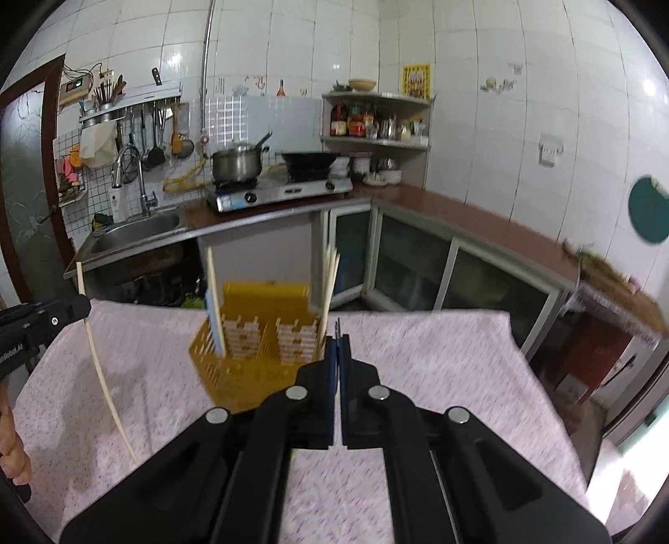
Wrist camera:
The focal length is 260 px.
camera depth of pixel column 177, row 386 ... 0.32 m
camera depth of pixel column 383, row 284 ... 1.55 m
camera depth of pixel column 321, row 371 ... 0.10 m
